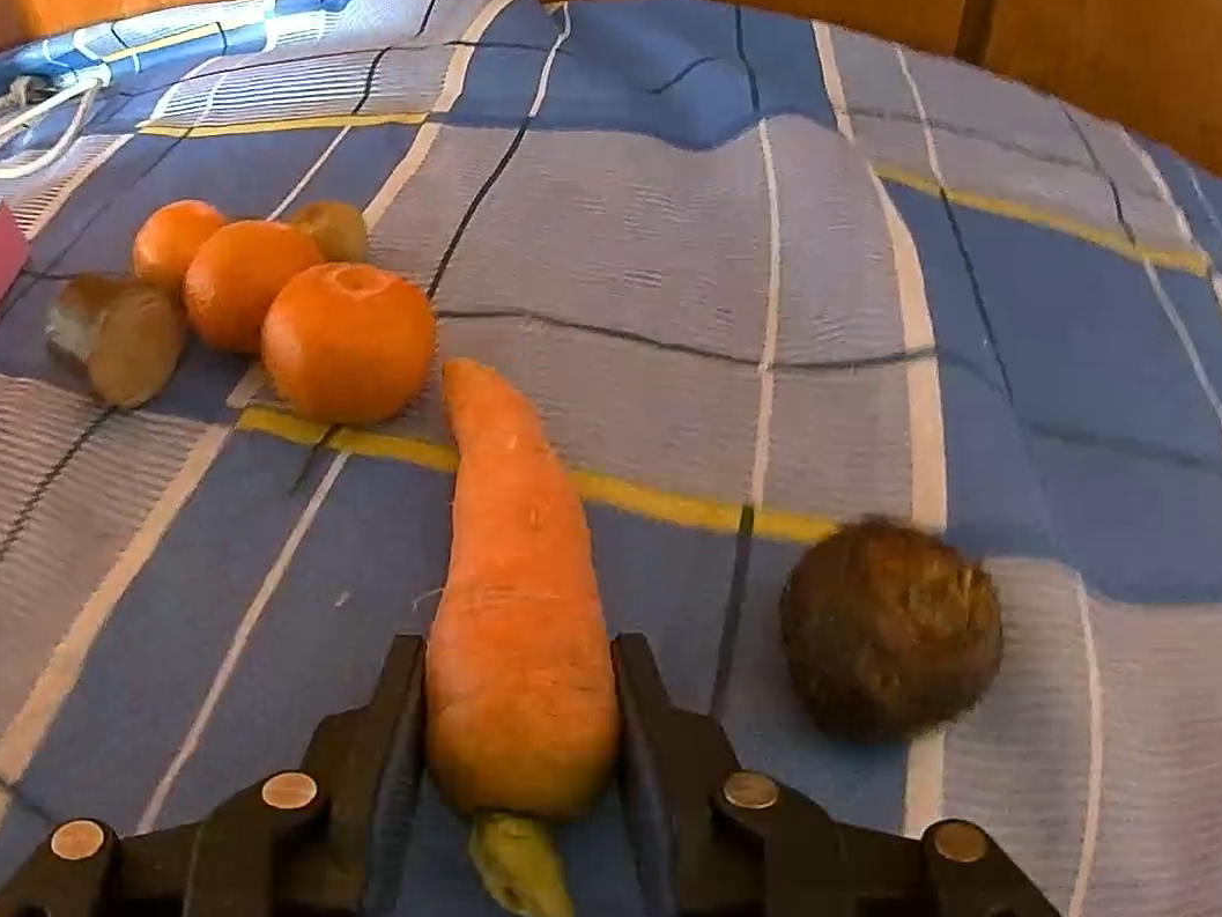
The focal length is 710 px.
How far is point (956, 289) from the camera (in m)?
0.18
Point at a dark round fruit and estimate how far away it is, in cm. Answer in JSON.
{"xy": [888, 621], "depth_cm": 10.4}
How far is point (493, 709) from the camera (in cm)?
9.7
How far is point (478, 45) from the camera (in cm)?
26.9
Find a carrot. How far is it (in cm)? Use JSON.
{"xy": [521, 679], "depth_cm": 9.9}
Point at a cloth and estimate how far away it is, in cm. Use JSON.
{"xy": [792, 276], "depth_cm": 18.6}
